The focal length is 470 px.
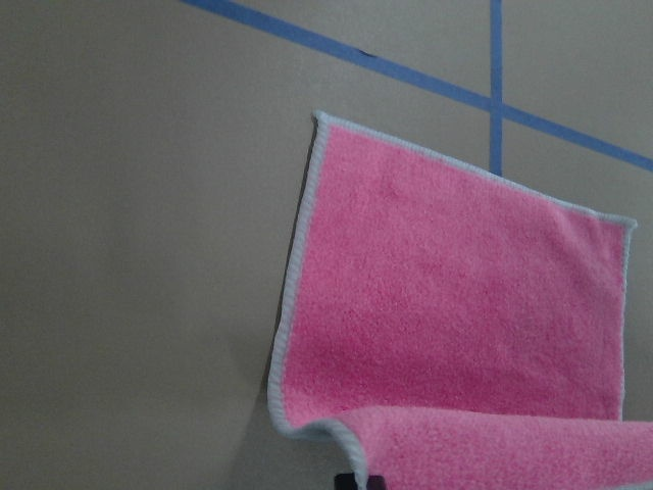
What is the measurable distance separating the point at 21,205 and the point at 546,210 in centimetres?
29.0

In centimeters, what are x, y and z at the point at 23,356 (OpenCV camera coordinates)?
(-12.1, 4.4, 18.8)

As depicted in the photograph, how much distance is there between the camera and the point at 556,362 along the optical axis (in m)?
0.292

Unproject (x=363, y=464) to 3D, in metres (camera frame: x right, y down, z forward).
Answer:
(0.013, 0.079, 0.171)

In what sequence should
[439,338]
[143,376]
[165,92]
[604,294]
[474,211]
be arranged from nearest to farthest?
[143,376]
[165,92]
[439,338]
[474,211]
[604,294]

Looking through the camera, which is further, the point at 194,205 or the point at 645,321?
the point at 645,321

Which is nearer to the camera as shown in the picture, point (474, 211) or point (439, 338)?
point (439, 338)

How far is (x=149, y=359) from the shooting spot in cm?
20.6

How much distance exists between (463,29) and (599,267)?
18.4cm

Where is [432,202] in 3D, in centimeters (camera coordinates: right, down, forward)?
(6.1, -2.6, 27.3)

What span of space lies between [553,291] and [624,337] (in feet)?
0.250

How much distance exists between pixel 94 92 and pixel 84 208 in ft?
0.176

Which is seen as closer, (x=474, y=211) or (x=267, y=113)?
(x=267, y=113)

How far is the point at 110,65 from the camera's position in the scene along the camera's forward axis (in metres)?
0.217

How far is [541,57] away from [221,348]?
0.295m

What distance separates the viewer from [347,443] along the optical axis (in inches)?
7.01

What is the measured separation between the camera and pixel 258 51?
0.248 m

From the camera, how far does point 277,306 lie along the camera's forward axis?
0.232 metres

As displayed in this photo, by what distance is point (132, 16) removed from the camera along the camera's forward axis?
0.736 ft

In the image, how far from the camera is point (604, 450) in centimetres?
22.4

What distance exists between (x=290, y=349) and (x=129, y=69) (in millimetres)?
152

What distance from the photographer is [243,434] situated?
0.710 feet

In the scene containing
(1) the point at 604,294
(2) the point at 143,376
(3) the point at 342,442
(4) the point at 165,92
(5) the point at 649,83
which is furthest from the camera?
(5) the point at 649,83
